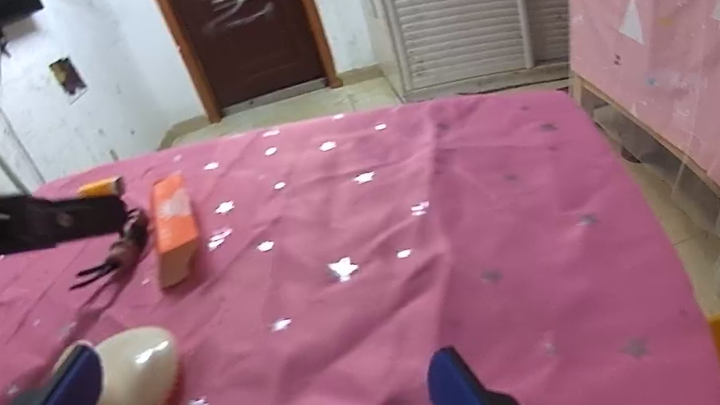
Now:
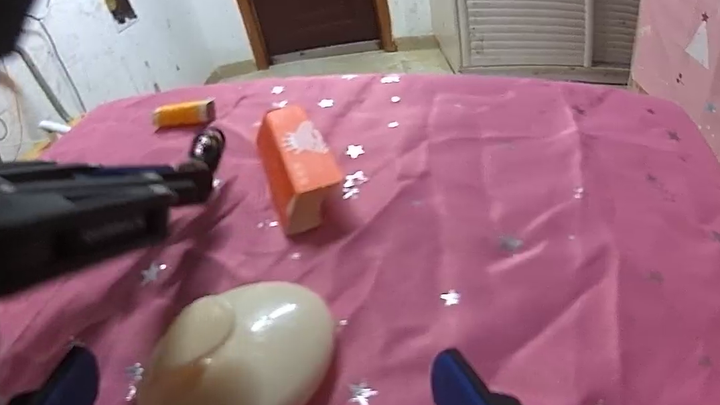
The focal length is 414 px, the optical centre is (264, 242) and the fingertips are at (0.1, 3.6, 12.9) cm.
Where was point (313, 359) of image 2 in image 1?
[163, 383]
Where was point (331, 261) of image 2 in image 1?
[190, 305]
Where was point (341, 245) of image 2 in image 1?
[200, 291]
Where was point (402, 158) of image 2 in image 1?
[264, 207]
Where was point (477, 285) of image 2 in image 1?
[307, 309]
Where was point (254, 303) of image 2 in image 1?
[122, 345]
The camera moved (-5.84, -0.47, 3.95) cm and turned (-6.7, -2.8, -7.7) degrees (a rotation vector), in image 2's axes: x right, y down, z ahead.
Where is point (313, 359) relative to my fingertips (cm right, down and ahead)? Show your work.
Same point in image 1: (163, 383)
Lens distortion: too large to triangulate
Depth by eye ≈ 13.1 cm
Right of the camera = (x − centre x) × depth ÷ focal length = (313 − 264) × 13.1 ÷ 414 = 1.6 cm
Down from the camera = (y − centre y) × depth ÷ focal length = (359 − 242) × 13.1 ÷ 414 = 3.7 cm
From the fingertips = (right, down, depth) − fingertips = (1.6, 3.7, 13.1) − (0.1, 3.6, 12.9) = (1.5, 0.1, 0.2) cm
Between the fingers? yes
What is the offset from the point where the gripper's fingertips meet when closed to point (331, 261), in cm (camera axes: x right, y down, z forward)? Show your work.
Same point in image 1: (190, 305)
Lens distortion: small
Corrected for the turn = (190, 305) rotated by (6.7, 2.8, 7.7) degrees = (207, 247)
Parallax in x = 207 − 331 = -124 px
Pixels from centre = 207 − 264 = -57 px
Depth = (focal length × move right − pixels from centre × move ahead) ÷ parallax = (414 × (-5.84) − (-57) × 3.95) ÷ (-124) = (-2417.76 − (-225.15)) ÷ (-124) = -2192.61 ÷ (-124) = 17.7 cm
Right of the camera = (x − centre x) × depth ÷ focal length = (331 − 264) × 17.7 ÷ 414 = 2.9 cm
Down from the camera = (y − centre y) × depth ÷ focal length = (261 − 242) × 17.7 ÷ 414 = 0.8 cm
From the fingertips = (right, down, depth) − fingertips = (2.9, 0.8, 17.7) − (0.1, 3.6, 12.9) = (2.8, -2.8, 4.8) cm
Between the fingers? no
